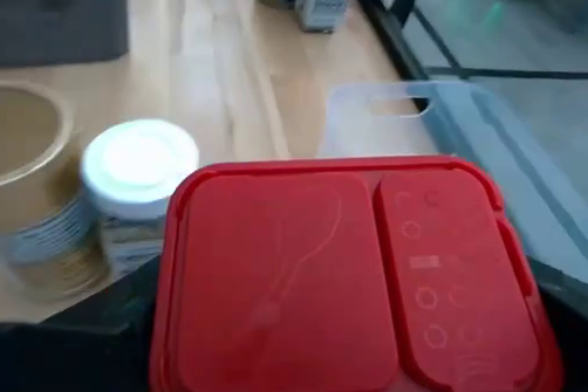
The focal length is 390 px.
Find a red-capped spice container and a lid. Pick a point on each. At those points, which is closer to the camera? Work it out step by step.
Red-capped spice container: pixel (347, 288), depth ≈ 6.3 cm
Lid: pixel (141, 157), depth ≈ 15.7 cm
Depths: 6.3 < 15.7
Closer: red-capped spice container
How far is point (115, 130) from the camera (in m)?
0.164
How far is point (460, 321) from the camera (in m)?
0.061
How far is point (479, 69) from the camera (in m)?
2.057
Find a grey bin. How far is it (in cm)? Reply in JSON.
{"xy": [28, 20], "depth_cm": 28.6}
